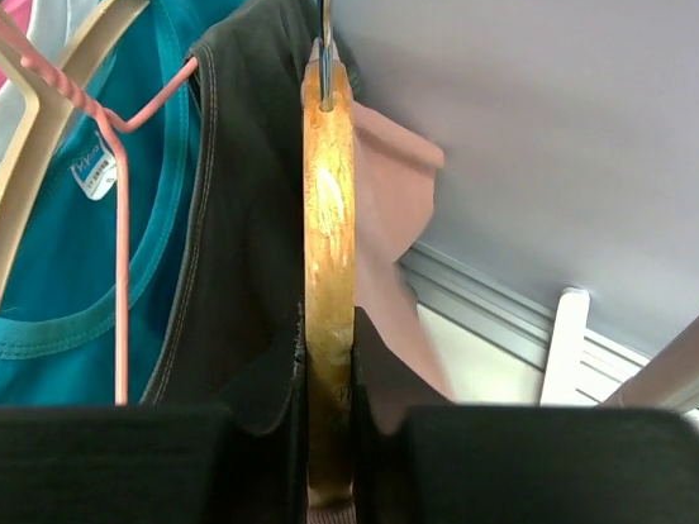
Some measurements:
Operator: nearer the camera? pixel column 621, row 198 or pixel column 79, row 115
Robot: Pixel column 79, row 115
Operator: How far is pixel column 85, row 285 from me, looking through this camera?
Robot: Approximately 21.7 cm
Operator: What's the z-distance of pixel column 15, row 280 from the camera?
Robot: Approximately 18.0 cm
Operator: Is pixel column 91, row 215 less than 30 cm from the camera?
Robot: Yes
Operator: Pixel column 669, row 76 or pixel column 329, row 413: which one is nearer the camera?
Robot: Pixel column 329, row 413
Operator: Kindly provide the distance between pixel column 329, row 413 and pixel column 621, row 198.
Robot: Approximately 35.2 cm
